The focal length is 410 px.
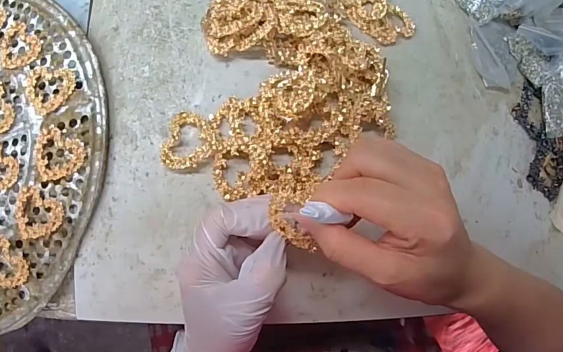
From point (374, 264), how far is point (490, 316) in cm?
11.9

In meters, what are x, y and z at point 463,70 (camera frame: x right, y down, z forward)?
(0.180, -0.107, 0.364)

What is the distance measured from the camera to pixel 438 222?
0.19 meters

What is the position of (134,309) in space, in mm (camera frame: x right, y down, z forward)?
(-117, 106, 297)

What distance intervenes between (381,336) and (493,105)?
11.46 inches

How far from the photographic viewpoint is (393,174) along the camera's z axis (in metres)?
0.21

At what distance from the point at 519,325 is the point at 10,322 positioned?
0.42 metres

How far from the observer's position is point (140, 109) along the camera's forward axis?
32.4cm

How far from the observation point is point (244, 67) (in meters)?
0.34

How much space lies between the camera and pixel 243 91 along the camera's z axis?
0.34 meters

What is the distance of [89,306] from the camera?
0.29 metres

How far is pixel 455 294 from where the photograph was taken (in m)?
0.23

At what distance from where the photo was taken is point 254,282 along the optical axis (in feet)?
0.78

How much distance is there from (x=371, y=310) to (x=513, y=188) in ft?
0.61

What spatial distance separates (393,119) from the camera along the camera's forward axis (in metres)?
0.35

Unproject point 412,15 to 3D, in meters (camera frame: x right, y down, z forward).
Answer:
(0.131, -0.160, 0.366)
